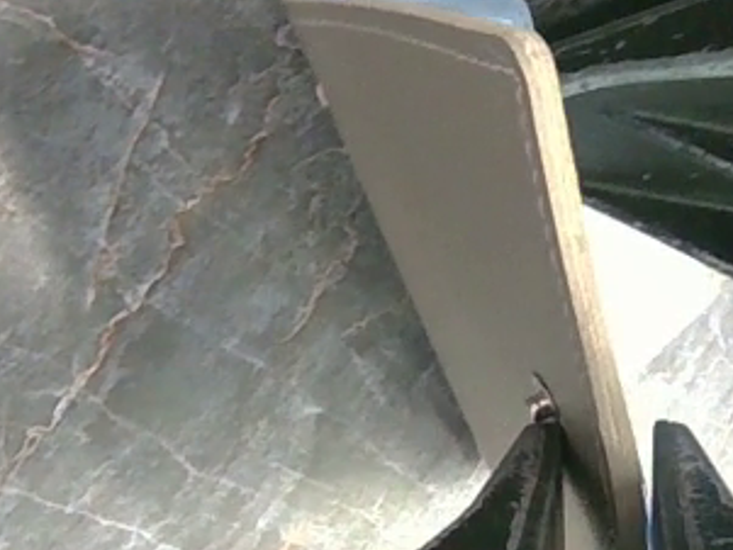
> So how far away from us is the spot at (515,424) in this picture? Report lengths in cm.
15.8 cm
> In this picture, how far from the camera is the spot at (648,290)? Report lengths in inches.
9.2 in
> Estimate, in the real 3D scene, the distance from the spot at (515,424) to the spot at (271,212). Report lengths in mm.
56 mm
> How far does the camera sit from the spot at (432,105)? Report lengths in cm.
13.2 cm
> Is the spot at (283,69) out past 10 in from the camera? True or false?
false
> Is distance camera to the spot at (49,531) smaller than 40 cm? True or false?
true
